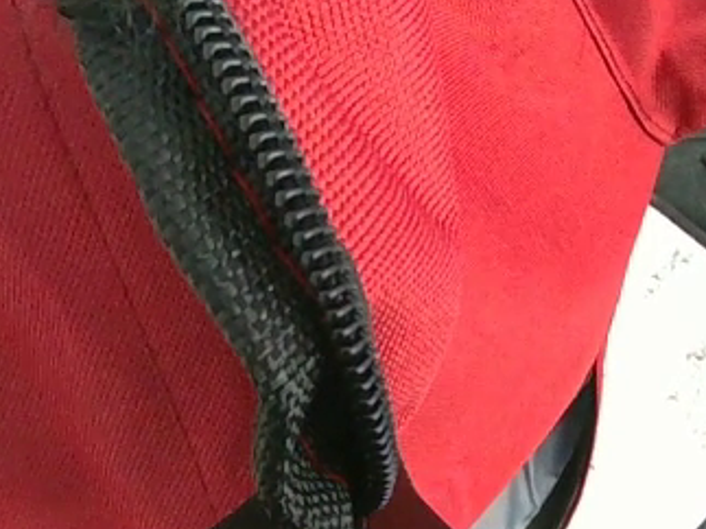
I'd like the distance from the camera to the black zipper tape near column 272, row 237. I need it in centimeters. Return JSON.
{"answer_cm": 8.4}
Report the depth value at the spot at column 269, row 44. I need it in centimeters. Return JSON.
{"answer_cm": 9.8}
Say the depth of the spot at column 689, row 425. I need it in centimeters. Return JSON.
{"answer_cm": 54.9}
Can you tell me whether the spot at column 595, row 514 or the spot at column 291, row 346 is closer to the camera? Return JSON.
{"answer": "spot at column 291, row 346"}
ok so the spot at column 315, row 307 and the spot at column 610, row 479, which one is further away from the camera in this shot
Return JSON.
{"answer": "spot at column 610, row 479"}
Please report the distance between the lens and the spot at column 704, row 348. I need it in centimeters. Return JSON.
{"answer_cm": 55.0}
